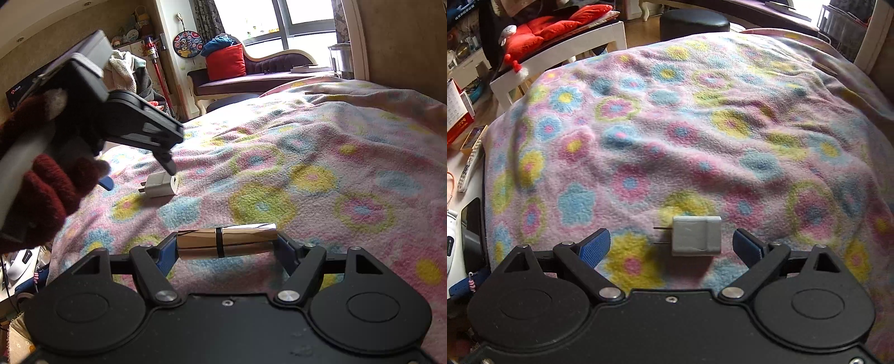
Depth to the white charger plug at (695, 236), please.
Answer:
15.7 centimetres
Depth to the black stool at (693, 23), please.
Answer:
77.8 centimetres
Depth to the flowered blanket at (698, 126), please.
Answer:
24.2 centimetres
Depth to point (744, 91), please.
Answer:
29.9 centimetres
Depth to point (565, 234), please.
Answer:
17.4 centimetres
